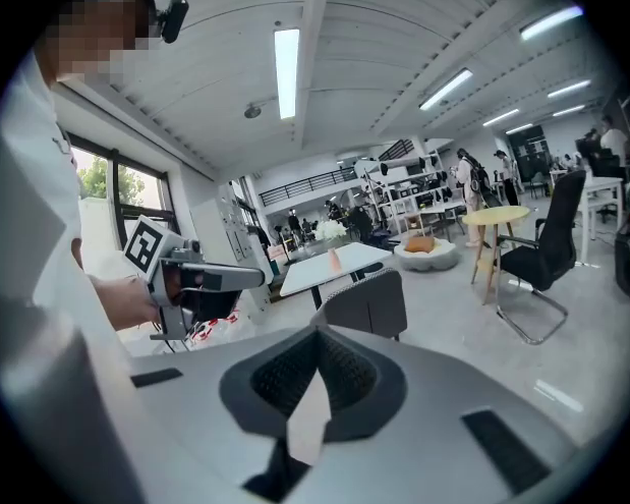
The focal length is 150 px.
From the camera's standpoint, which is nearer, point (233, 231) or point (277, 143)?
point (233, 231)

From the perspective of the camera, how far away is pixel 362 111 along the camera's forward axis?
221.7cm

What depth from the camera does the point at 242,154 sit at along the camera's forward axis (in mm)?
2564

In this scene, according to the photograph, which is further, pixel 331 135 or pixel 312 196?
pixel 312 196

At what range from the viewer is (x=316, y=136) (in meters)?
2.800

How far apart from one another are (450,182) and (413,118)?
1.949 m

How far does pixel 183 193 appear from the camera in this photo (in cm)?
165.2

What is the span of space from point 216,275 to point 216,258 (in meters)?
2.050

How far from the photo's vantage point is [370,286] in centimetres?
50.7

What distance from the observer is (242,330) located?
1.300 m

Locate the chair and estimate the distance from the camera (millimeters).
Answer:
(370,301), 530 millimeters

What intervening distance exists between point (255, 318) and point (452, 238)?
11.843 feet

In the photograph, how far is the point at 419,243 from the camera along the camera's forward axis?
1.922 meters

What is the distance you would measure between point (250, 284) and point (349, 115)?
3.450 meters

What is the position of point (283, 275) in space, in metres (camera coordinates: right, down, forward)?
(-0.704, 0.525, 3.367)

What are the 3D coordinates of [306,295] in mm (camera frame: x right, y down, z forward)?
(-136, 730, 2499)

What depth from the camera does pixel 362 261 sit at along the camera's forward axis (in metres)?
0.900

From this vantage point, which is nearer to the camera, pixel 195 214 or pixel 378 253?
pixel 378 253
